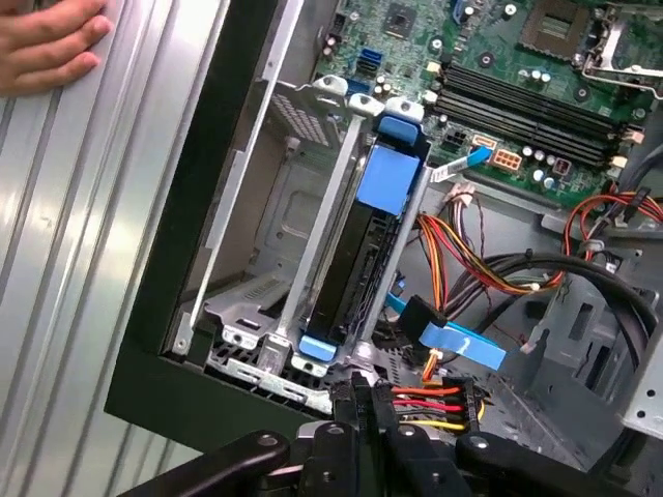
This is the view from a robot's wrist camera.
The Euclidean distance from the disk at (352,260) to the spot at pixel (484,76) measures 205 mm.
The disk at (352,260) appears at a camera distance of 190 mm.
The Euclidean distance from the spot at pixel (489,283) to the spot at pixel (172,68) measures 306 mm.
